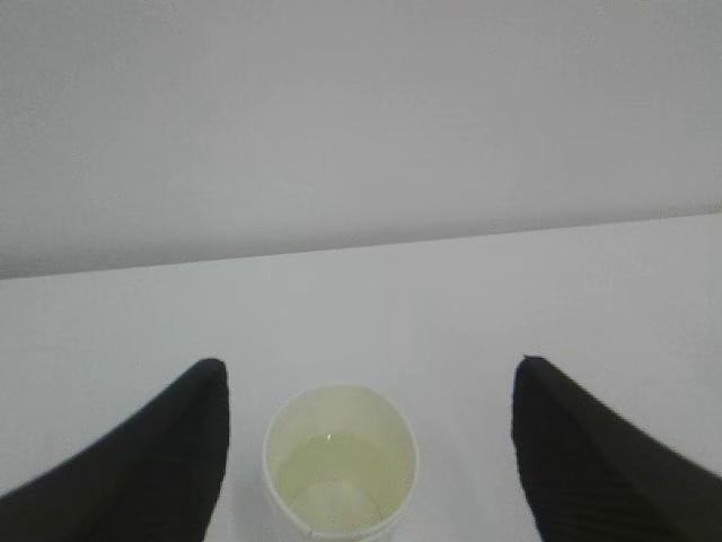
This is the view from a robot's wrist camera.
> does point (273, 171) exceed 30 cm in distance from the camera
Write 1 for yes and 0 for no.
1
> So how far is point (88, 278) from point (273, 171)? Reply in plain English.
distance from point (88, 278) to point (273, 171) is roughly 17 cm
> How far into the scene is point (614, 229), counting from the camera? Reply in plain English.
The z-distance from the camera to point (614, 229) is 58 cm.
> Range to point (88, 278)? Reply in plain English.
Relative to the camera, point (88, 278) sits at a depth of 45 cm.
